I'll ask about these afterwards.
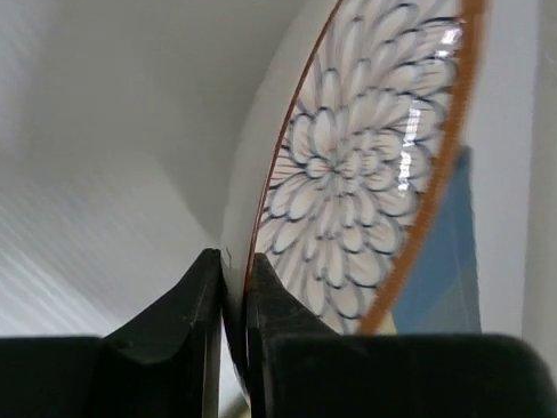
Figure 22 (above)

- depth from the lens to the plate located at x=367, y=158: 21.0 cm
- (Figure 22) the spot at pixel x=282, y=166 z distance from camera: 16.1 cm
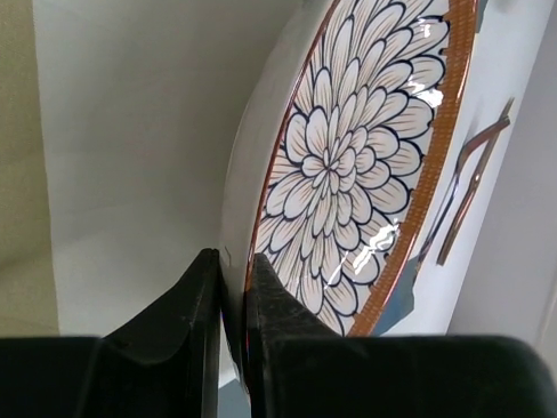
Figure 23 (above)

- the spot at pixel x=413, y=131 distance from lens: 25.3 cm
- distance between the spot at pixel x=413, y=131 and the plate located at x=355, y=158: 4.2 cm
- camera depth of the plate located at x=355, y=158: 23.6 cm
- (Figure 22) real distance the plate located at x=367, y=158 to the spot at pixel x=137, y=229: 10.8 cm
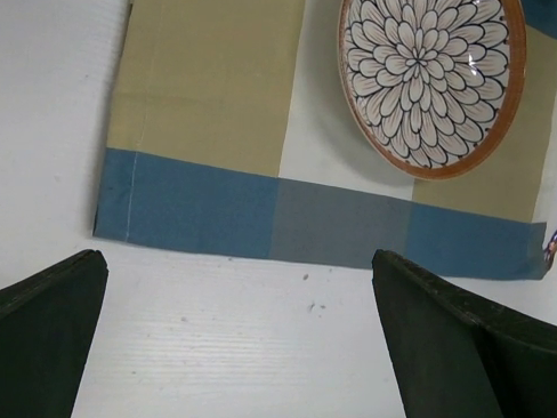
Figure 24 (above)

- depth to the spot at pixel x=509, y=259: 48.2 cm
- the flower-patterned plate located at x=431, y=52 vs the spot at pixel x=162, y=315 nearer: the spot at pixel x=162, y=315
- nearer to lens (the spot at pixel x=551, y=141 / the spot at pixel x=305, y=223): the spot at pixel x=305, y=223
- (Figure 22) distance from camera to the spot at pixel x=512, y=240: 48.0 cm
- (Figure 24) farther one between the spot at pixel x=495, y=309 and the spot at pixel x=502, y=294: the spot at pixel x=502, y=294
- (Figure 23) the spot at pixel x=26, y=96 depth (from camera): 10.5 cm
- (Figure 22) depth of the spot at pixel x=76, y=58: 13.7 cm
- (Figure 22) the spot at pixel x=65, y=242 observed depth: 15.5 cm
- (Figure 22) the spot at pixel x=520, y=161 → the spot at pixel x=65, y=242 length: 40.5 cm
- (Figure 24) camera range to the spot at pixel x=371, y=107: 37.2 cm
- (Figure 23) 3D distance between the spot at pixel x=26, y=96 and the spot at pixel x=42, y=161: 1.7 cm
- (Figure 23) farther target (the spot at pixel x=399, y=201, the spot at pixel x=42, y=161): the spot at pixel x=399, y=201
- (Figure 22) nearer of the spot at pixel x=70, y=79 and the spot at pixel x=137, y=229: the spot at pixel x=70, y=79
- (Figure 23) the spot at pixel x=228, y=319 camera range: 12.2 cm
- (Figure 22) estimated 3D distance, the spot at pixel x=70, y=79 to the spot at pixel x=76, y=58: 0.7 cm
